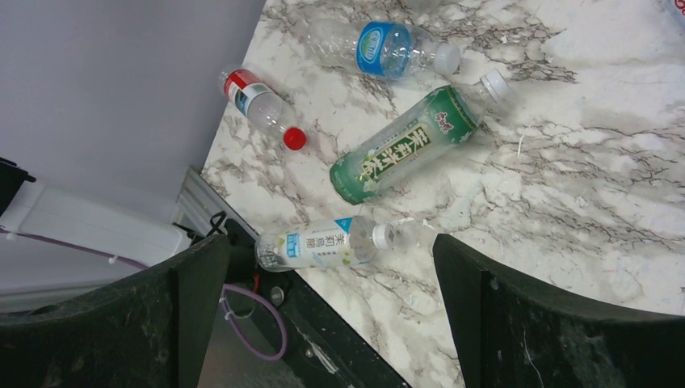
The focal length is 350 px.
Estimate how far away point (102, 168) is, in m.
0.64
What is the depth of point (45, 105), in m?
0.54
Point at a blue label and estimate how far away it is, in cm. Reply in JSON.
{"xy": [293, 238], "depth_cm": 46.8}
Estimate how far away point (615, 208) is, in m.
0.31
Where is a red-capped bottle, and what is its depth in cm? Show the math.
Pixel: (262, 107)
Edge pixels: (251, 122), (275, 94)
Apparent span = √((275 - 251)² + (122 - 94)²) = 37 px
Physical span ≈ 5.9 cm
Depth = focal length × physical span / apparent span = 350 × 5.9 / 37 = 55.8 cm
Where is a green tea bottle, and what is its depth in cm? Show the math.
Pixel: (436, 125)
Edge pixels: (337, 190), (503, 79)
Apparent span = √((503 - 337)² + (190 - 79)²) = 200 px
Physical span ≈ 21.4 cm
Depth = focal length × physical span / apparent span = 350 × 21.4 / 200 = 37.4 cm
